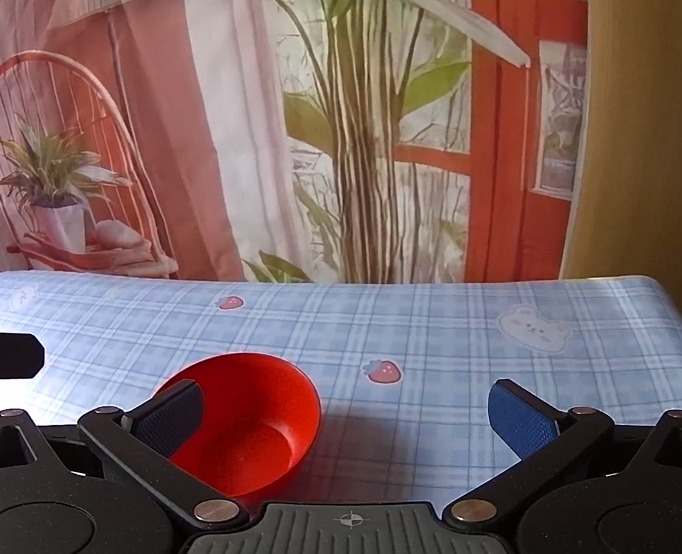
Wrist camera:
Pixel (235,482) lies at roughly 27.2 centimeters from the camera.
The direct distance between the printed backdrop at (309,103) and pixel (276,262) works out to 21.7 centimeters.
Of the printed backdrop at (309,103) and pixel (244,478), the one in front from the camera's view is pixel (244,478).
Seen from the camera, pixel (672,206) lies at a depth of 38.2 centimeters.
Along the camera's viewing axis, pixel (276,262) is 56.6 centimeters out.
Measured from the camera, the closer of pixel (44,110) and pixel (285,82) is pixel (285,82).
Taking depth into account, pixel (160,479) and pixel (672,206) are 52.4 centimeters apart.
